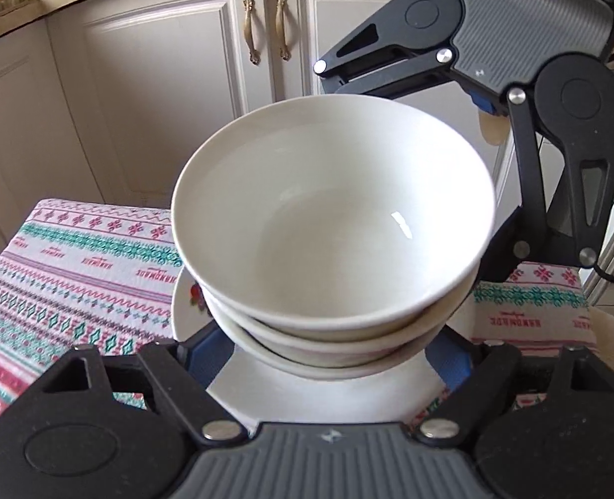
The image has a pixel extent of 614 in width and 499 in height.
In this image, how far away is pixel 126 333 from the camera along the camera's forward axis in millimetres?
252

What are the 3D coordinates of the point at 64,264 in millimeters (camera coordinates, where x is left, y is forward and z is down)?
(238, 307, 17)

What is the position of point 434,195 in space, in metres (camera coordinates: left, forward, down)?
(-0.051, 0.142, -0.021)

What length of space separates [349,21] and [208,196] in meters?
0.619

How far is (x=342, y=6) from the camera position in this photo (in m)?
0.572

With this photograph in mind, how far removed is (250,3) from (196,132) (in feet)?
1.134

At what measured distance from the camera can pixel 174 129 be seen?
32.96 inches

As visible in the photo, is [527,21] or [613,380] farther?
[527,21]

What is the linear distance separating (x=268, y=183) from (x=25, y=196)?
95.1 centimetres

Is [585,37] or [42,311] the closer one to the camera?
[585,37]

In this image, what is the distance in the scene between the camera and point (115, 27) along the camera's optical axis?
65.9cm

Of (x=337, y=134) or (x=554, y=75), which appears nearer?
(x=554, y=75)

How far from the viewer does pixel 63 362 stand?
3.14 inches

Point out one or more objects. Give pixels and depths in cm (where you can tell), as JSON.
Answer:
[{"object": "patterned cloth", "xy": [61, 277], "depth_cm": 29.5}, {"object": "white plate", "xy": [325, 397]}]

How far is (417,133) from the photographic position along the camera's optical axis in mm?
144

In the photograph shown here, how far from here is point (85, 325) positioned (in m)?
0.258

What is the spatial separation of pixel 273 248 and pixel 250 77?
66.5 centimetres

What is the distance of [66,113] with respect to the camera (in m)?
0.844
